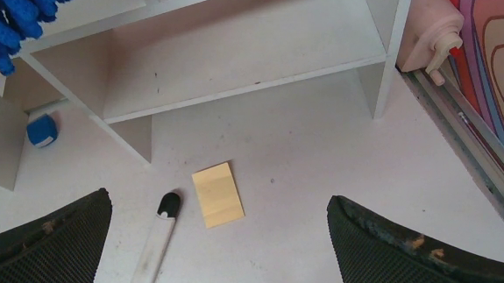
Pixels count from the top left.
The axial distance from the jaws to the yellow note is 18.7 cm.
Measured left/right from the fingertips, the yellow note sits 1.0 cm left.
